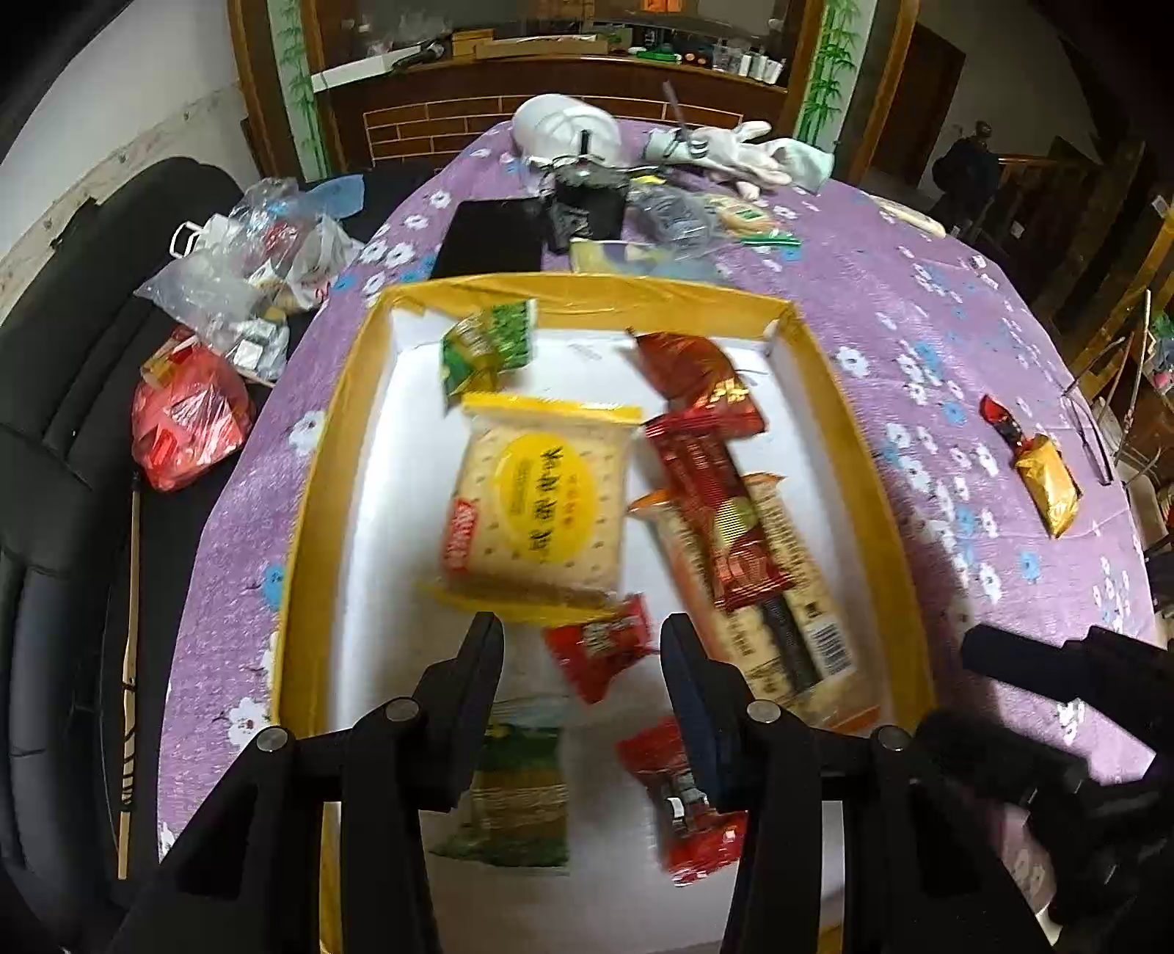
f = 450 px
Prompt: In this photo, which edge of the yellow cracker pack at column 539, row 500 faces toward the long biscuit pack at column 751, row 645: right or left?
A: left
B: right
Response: B

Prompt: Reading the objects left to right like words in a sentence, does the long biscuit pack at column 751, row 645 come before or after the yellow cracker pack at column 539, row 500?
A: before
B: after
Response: B

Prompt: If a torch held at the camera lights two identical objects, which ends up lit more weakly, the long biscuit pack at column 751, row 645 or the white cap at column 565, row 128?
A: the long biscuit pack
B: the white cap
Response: B

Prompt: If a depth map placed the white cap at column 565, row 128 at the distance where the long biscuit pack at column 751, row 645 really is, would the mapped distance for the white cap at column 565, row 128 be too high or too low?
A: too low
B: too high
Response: A

